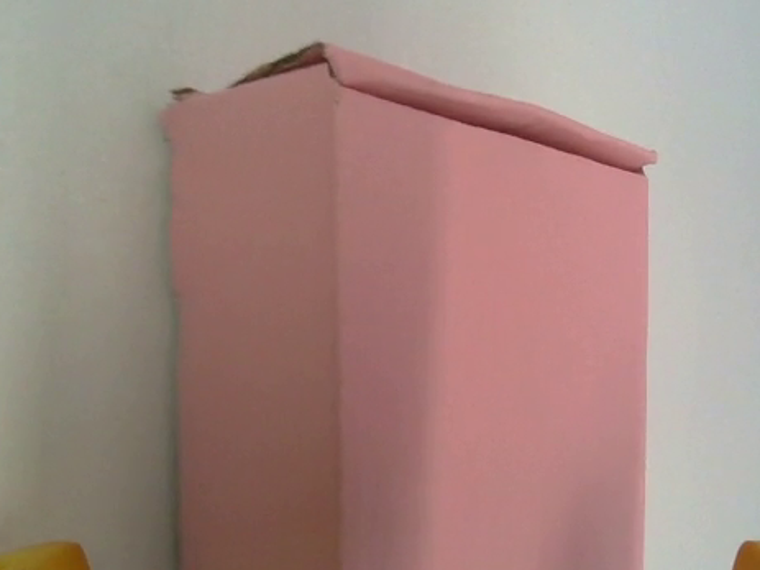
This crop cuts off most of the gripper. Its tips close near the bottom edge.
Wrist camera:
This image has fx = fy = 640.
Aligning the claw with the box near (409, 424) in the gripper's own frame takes 1 millimeter to the left and 19 millimeters up.
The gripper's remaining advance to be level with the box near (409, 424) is 10 millimeters.
